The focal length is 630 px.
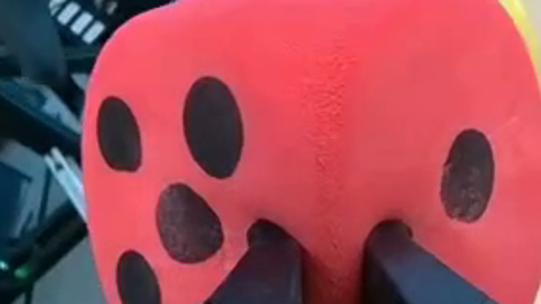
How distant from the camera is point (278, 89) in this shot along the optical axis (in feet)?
0.311

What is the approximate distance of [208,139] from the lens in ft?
0.346

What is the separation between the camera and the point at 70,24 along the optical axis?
1790 mm

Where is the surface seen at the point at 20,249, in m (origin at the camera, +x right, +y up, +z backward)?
(-0.323, -0.125, -0.816)

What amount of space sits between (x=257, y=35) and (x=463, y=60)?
0.118 ft

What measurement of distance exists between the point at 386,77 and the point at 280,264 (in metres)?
0.033

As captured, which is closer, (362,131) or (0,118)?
(362,131)

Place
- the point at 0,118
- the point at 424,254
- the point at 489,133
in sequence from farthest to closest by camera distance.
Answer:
the point at 0,118 → the point at 489,133 → the point at 424,254

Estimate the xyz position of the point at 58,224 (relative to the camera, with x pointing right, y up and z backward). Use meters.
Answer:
(-0.264, -0.090, -0.788)

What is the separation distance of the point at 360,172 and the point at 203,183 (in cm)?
2.8

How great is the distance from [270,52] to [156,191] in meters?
0.037

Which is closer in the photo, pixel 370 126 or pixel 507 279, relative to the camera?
pixel 370 126

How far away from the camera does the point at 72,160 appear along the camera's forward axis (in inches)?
26.65

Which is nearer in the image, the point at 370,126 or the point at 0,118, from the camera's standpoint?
the point at 370,126

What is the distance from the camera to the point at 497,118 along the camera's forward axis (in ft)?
0.368

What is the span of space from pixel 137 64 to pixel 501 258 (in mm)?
76

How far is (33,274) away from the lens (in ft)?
2.621

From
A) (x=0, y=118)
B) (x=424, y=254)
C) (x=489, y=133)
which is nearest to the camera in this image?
(x=424, y=254)

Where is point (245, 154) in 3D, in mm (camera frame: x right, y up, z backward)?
(-4, 0, -101)

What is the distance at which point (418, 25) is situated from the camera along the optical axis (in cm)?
10.0

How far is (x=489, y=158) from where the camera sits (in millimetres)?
112

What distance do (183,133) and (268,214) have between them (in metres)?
0.022

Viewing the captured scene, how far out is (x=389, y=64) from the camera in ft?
0.318
